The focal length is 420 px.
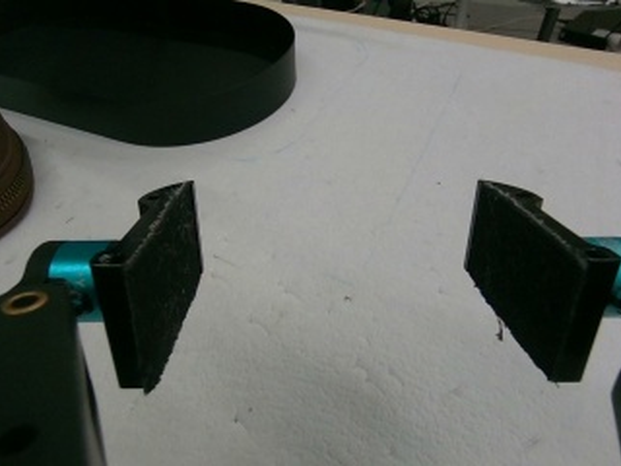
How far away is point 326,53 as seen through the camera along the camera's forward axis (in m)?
0.330

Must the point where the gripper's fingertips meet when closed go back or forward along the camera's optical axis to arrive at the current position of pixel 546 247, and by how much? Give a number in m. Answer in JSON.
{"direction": "back", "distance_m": 0.030}

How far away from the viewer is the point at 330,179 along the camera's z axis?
22.7 centimetres

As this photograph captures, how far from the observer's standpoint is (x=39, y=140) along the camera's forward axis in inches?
10.32

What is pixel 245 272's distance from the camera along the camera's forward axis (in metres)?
0.186

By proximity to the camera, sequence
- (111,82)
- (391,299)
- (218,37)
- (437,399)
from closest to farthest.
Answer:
(437,399)
(391,299)
(111,82)
(218,37)

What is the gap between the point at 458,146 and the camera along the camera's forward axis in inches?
9.58

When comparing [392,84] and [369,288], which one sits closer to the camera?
[369,288]

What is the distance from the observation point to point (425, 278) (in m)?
0.181

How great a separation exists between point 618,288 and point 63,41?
0.434 meters

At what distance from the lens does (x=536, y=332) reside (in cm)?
8.6

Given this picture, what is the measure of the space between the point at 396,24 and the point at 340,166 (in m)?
0.215

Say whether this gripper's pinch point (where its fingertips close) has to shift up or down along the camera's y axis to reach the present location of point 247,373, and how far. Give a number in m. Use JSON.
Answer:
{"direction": "down", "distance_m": 0.045}

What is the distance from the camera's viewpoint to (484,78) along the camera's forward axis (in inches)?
11.59

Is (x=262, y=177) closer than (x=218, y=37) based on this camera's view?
Yes

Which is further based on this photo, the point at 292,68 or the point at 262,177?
the point at 292,68

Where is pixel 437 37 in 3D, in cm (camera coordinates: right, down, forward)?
(10.3, -15.9, 34.4)

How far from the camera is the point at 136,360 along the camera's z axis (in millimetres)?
77

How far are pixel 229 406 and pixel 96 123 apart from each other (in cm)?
19.7

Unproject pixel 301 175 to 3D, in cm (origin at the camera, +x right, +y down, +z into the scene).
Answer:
(-0.5, -3.1, 23.0)

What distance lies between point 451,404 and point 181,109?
0.198 m

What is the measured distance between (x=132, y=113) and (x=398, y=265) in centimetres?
17.0

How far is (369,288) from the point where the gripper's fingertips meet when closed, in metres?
0.071

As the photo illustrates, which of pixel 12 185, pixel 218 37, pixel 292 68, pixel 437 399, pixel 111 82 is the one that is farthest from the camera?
pixel 218 37

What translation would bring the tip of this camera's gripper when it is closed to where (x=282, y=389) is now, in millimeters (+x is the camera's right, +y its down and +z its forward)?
(-16, 49, 38)

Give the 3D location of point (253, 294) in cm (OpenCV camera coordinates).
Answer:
(-2.4, 2.6, 17.9)

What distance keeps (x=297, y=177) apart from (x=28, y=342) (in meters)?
0.178
